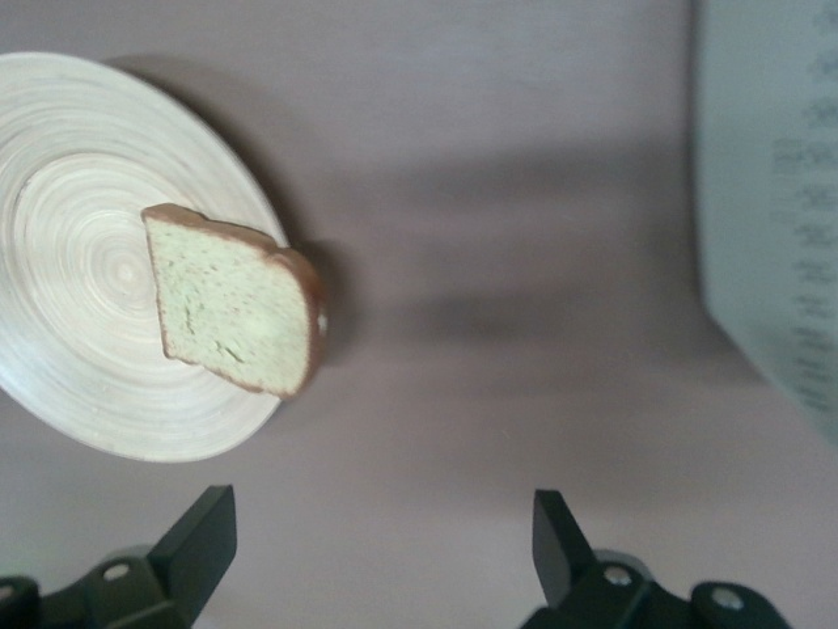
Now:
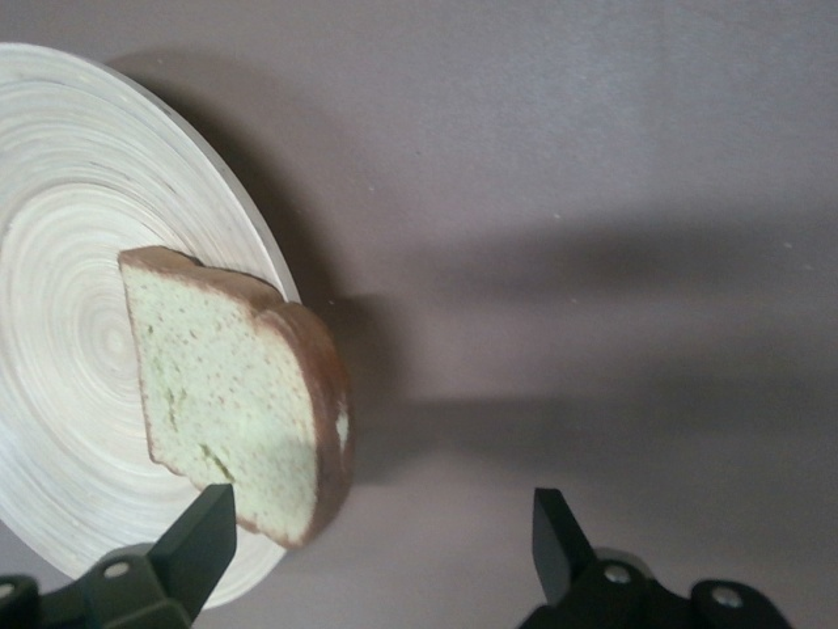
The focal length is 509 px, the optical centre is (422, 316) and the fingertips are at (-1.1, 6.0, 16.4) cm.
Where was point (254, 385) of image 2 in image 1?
[264, 299]
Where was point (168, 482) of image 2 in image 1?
[173, 374]
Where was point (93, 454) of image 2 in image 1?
[105, 358]
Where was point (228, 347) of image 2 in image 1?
[244, 276]
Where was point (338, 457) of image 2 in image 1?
[318, 340]
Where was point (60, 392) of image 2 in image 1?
[73, 312]
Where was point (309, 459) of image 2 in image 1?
[303, 341]
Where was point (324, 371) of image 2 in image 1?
[312, 289]
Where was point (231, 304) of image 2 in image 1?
[248, 249]
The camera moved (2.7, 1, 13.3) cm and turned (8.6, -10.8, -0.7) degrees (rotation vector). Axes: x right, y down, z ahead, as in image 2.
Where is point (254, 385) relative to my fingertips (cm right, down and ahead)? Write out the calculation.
Same point in image 1: (264, 299)
Lens distortion: small
Without the rotation = (264, 299) rotated by (-8.6, 10.8, 0.7) degrees = (364, 374)
Shift in x = 364 - 254 = 110 px
Pixels from centre = 364 - 422 = -58 px
Depth = (focal length × move right - pixels from centre × move ahead) / shift = (509 × 2.7 - (-58) × 13.3) / 110 = (1374.3 - (-771.4)) / 110 = 2145.7 / 110 = 19.5 cm
Right of the camera = (x - centre x) × depth / focal length = (254 - 422) × 19.5 / 509 = -6.4 cm
Down from the camera = (y - centre y) × depth / focal length = (385 - 316) × 19.5 / 509 = 2.6 cm
From the fingertips = (right, down, depth) - fingertips = (-6.4, 2.6, 19.5) - (-1.1, 6.0, 16.4) = (-5.3, -3.4, 3.1) cm
Between the fingers? no
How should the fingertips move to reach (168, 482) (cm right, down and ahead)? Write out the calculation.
Same point in image 1: (173, 374)
Lens distortion: small
Without the rotation = (173, 374) rotated by (-8.6, 10.8, 0.7) degrees = (277, 444)
Shift in x = 277 - 168 = 109 px
Pixels from centre = 277 - 422 = -145 px
Depth = (focal length × move right - pixels from centre × move ahead) / shift = (509 × 2.7 - (-145) × 13.3) / 109 = (1374.3 - (-1928.5)) / 109 = 3302.8 / 109 = 30.3 cm
Right of the camera ≈ -15.3 cm
Down from the camera ≈ 10.0 cm
From the fingertips = (right, down, depth) - fingertips = (-15.3, 10.0, 30.3) - (-1.1, 6.0, 16.4) = (-14.2, 4.0, 13.9) cm
Between the fingers? no
